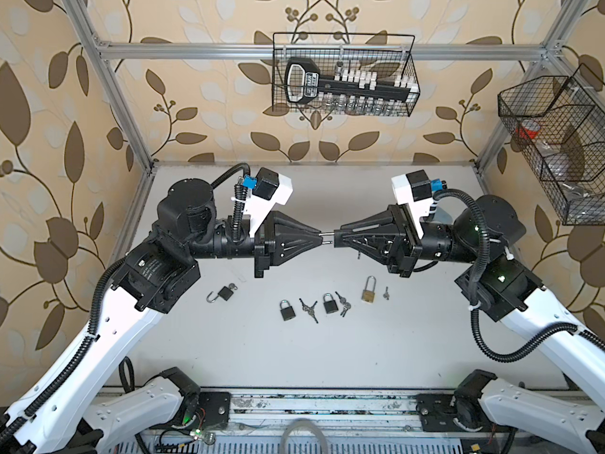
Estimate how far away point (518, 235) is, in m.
0.44
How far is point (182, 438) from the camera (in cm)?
74.2
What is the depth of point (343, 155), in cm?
124.5
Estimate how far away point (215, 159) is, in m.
1.27
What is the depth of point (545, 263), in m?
0.97
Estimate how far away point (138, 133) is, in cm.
117.3
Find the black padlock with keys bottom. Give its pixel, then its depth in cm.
(288, 313), 89.3 cm
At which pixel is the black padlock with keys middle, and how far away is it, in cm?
(329, 305), 90.7 cm
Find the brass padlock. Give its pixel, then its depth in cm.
(367, 295), 91.9 cm
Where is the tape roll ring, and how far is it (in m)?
(312, 425), 0.745 m
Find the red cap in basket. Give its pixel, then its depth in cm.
(528, 129), 89.2 cm
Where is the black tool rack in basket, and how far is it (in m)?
(305, 81), 0.861 m
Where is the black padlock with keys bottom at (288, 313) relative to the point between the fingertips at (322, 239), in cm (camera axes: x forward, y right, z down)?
36.7, -5.6, 22.9
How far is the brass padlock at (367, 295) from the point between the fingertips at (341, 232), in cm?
46.2
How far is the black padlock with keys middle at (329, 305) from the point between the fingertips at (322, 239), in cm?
44.0
